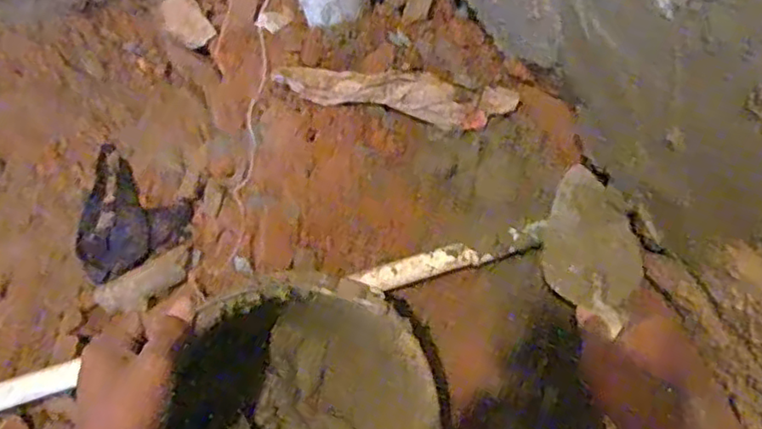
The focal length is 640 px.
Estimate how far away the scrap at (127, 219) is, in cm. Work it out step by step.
Opposite edges: (109, 143), (96, 286)
True size ≈ 17.6 cm
Size in pixels = √((109 - 96)² + (286 - 143)²) = 144 px
Depth = focal length × true size / size in pixels = 640 × 17.6 / 144 = 78.2 cm
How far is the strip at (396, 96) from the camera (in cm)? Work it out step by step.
Opposite edges: (278, 70), (508, 115)
True size ≈ 28.3 cm
Size in pixels = √((508 - 278)² + (115 - 70)²) = 234 px
Depth = focal length × true size / size in pixels = 640 × 28.3 / 234 = 77.4 cm
